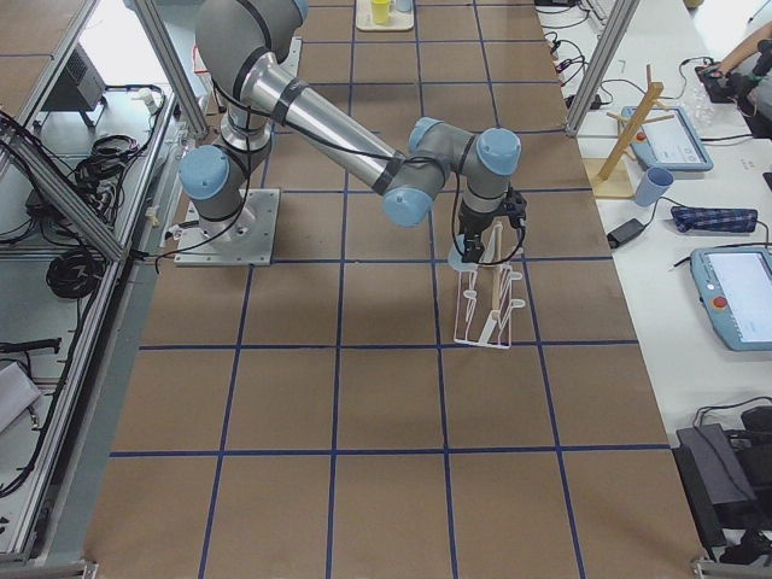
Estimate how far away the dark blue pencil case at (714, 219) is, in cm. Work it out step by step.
Real size ≈ 23.2 cm
Edge pixels: (673, 219), (756, 219)
Apparent size = 756 − 673 = 83 px
Focal length ≈ 450 px
Distance = focal length × real size ÷ apparent size = 450 × 23.2 ÷ 83 = 125.8 cm
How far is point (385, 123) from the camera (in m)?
1.438
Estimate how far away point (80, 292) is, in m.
1.861
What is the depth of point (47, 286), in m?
1.869
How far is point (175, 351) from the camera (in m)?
1.055
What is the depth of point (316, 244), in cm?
120.8
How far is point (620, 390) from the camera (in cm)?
100.2
